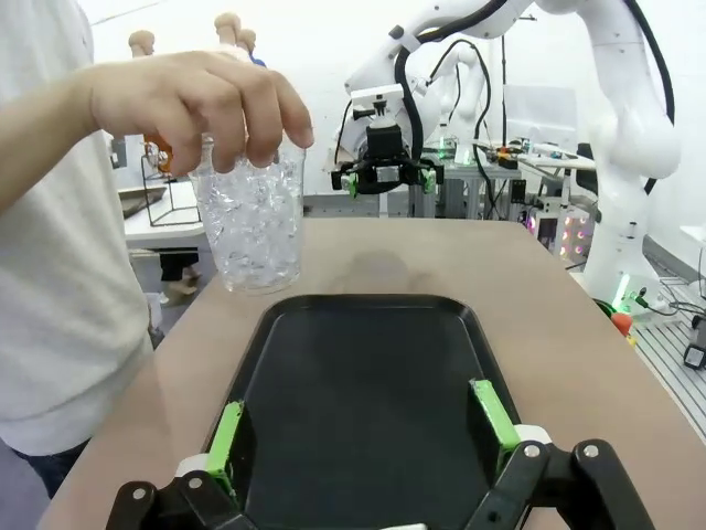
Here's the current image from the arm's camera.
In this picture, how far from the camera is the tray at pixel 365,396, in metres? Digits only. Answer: 0.374
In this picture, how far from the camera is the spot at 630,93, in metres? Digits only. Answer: 0.530
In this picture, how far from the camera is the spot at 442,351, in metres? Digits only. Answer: 0.438
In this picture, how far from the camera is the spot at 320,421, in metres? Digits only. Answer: 0.345
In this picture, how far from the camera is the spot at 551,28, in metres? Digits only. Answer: 3.149
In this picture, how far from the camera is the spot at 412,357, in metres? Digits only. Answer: 0.431
